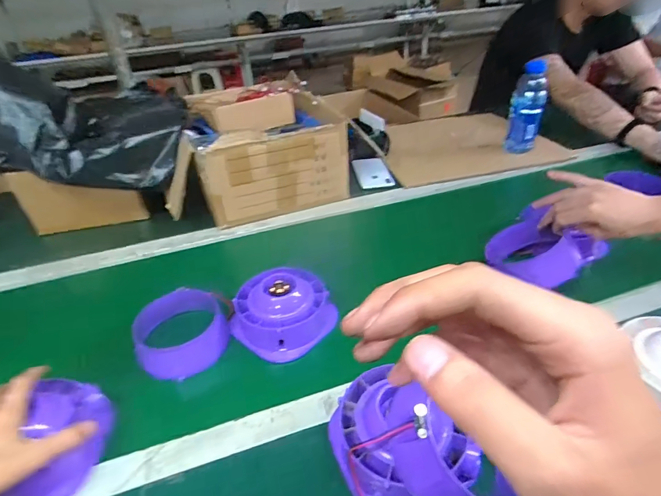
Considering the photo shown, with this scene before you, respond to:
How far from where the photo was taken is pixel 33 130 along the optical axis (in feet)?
2.101

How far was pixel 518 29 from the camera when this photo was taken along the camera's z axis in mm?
1359

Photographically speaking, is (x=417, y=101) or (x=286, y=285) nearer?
(x=286, y=285)

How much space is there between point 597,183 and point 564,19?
993mm

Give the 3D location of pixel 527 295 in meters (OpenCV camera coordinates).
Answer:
(0.067, 0.016, 0.134)

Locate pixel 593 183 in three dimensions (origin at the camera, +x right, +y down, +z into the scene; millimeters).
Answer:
(351, -86, 524)

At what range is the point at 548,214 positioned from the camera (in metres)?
0.580

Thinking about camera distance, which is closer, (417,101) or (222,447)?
(222,447)

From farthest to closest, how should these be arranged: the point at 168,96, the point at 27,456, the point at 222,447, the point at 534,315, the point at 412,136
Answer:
the point at 412,136
the point at 168,96
the point at 222,447
the point at 27,456
the point at 534,315

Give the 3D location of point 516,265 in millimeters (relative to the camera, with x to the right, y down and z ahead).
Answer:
(315, 30, 666)

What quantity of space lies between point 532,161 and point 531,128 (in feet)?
0.323

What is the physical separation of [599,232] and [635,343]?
6.12 inches

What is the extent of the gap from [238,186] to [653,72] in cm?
131.9

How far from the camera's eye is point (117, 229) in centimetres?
88.6

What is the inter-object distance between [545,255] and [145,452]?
0.604 metres

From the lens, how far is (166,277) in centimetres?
111.8

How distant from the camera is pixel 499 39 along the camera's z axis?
1431mm

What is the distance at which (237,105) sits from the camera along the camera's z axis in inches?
32.72

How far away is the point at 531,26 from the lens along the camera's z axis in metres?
1.316

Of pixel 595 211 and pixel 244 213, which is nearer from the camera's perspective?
pixel 595 211

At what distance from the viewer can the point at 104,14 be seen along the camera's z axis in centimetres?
187.1

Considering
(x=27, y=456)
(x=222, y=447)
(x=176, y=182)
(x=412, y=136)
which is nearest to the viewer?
(x=27, y=456)

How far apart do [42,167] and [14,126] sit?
0.069 metres
